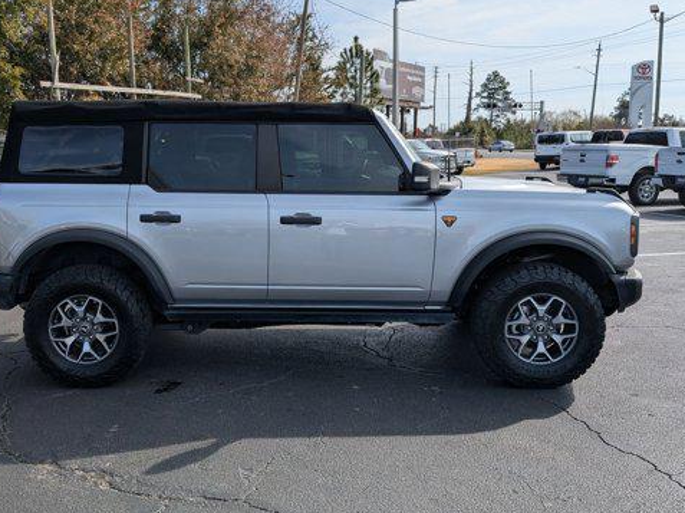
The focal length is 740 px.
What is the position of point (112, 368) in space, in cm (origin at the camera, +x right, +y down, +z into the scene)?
(-154, 75, 489)

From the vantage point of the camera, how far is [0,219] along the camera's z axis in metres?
4.79

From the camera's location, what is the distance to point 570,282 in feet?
16.4

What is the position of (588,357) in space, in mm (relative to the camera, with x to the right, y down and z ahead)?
(1617, 662, 5013)

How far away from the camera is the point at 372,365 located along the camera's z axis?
5.57m

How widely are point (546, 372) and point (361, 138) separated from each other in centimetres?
198

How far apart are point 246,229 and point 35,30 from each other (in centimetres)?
2275

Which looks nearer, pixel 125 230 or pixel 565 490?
pixel 565 490

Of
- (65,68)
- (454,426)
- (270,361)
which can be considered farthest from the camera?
(65,68)

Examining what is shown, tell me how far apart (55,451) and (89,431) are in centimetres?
30

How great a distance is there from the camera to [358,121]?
16.3ft

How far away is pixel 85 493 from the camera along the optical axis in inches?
138

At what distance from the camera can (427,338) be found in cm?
638

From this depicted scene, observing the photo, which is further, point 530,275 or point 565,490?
point 530,275

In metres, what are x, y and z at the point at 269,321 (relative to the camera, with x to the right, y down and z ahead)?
(-0.50, 0.44, 5.00)

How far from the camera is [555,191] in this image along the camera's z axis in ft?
16.8

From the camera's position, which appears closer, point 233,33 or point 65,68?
point 65,68

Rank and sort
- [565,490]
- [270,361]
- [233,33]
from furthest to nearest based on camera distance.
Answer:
[233,33], [270,361], [565,490]

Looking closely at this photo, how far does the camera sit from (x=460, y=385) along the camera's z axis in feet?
16.9

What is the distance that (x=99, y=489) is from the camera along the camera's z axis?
3561 mm

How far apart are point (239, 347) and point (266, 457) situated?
2.14 metres

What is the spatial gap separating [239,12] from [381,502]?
29.8 metres

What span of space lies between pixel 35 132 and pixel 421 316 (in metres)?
2.91
